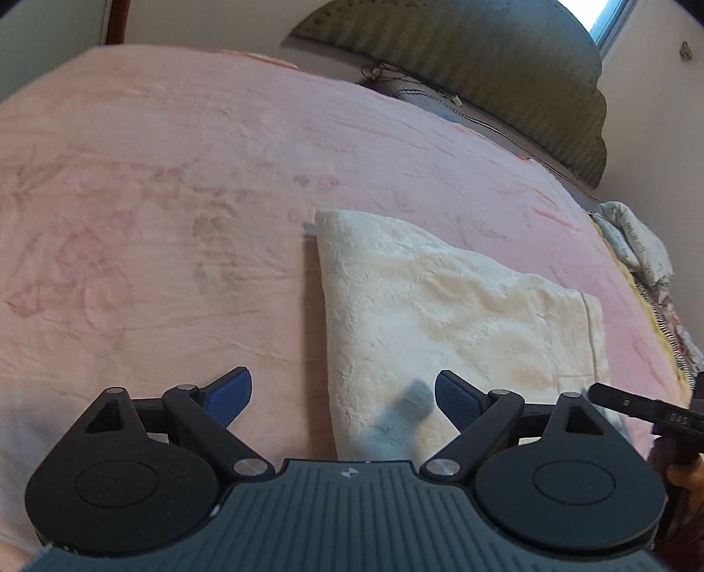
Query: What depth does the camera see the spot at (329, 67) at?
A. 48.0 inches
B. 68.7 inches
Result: A
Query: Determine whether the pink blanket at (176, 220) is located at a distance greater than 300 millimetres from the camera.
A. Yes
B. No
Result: B
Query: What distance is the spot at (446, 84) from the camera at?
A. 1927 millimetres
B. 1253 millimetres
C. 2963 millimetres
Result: B
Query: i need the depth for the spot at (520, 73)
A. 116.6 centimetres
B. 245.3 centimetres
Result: A
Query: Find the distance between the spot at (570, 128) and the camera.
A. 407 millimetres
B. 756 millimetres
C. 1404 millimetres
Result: C
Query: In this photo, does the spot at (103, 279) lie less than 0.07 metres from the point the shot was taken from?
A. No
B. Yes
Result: A
